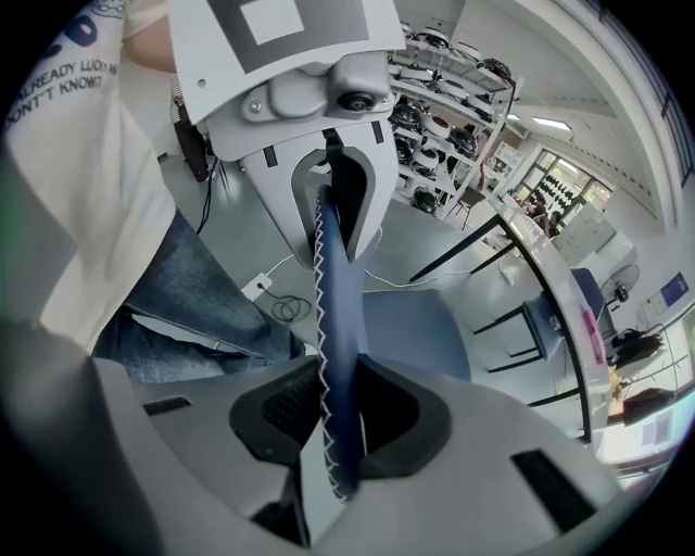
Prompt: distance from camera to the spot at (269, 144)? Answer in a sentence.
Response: It's about 0.074 m away.

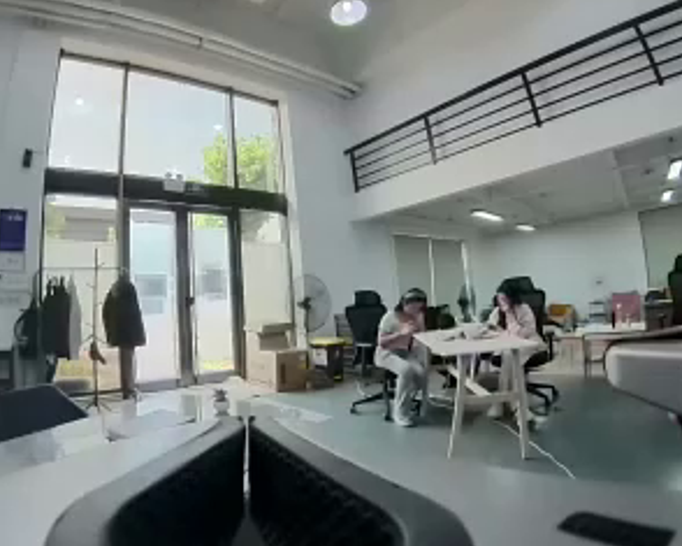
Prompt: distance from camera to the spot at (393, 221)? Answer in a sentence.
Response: It's about 6.975 m away.

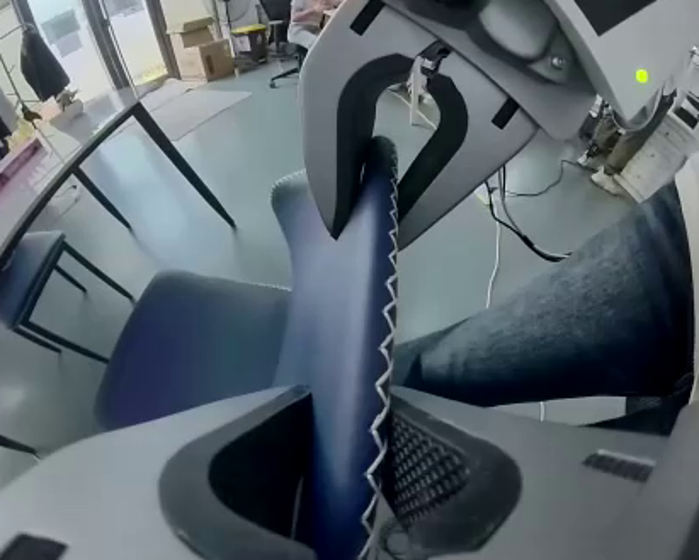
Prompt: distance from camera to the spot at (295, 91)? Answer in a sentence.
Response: It's about 2.166 m away.

